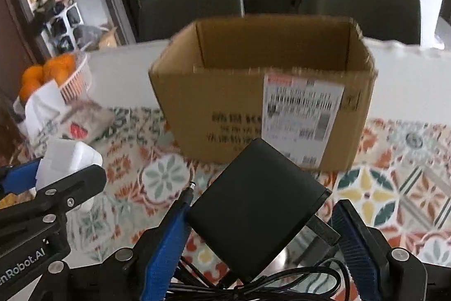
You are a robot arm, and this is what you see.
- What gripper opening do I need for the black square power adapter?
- 4.9 cm.
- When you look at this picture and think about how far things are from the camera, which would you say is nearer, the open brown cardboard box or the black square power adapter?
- The black square power adapter.
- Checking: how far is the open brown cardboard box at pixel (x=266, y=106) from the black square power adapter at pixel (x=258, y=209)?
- 16.7 cm.
